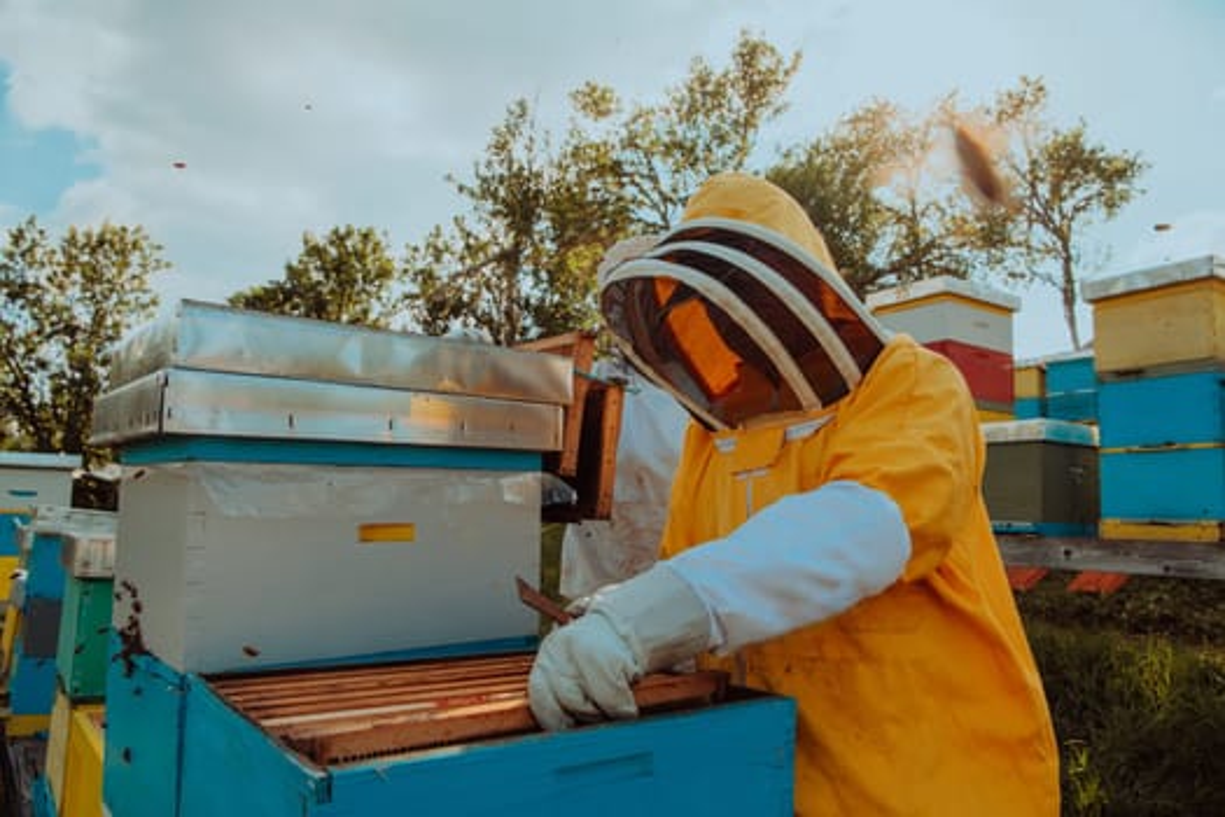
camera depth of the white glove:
1.13 m.
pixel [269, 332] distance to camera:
1.39 m.
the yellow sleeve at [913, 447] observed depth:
1.28 m.
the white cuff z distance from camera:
1.19 m.
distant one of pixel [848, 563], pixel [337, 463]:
Pixel [337, 463].
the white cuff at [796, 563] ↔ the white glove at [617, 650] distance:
0.21 m.
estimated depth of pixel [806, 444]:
1.48 m.
